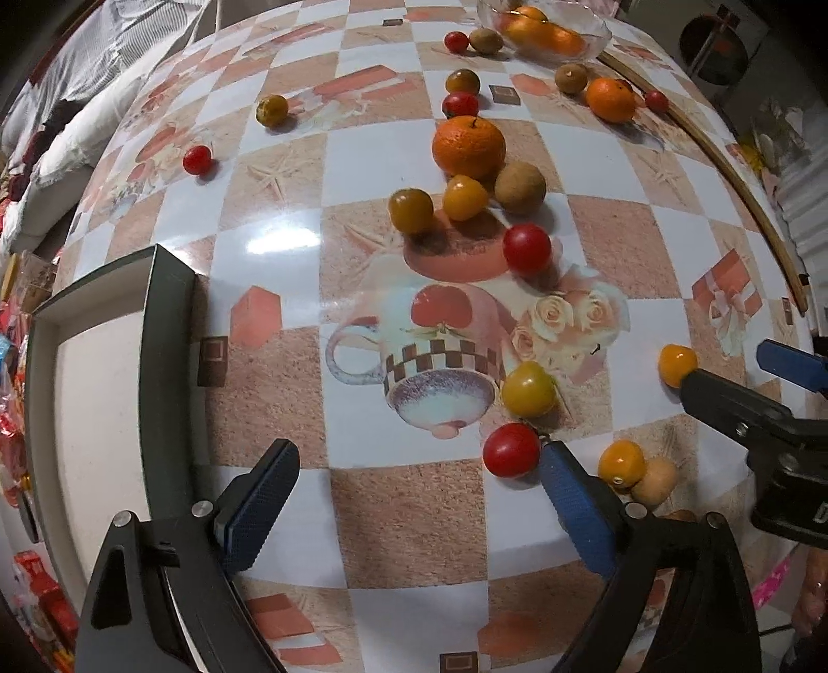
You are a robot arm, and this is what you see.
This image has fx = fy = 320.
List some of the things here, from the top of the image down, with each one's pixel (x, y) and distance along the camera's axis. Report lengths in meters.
red cherry tomato: [456, 103], 0.142 m
small orange fruit: [474, 147], 0.124 m
red cherry tomato: [197, 160], 0.146 m
small orange fruit: [464, 197], 0.130 m
red cherry tomato: [527, 247], 0.124 m
red cherry tomato: [513, 450], 0.112 m
small orange fruit: [622, 465], 0.111 m

